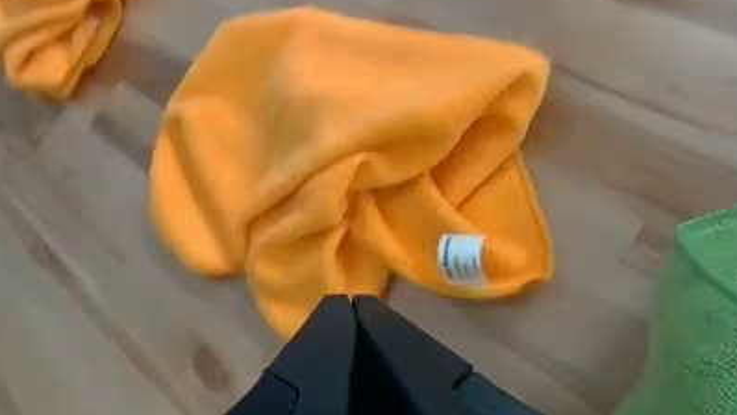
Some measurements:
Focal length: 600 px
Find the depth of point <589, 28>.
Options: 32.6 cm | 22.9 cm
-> 32.6 cm
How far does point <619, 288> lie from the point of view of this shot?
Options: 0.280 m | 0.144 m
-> 0.280 m
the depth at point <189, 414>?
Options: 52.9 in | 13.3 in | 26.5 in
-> 13.3 in
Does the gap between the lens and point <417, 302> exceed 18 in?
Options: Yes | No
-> No
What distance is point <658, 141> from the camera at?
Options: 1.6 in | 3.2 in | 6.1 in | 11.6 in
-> 11.6 in
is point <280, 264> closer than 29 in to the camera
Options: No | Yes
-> Yes
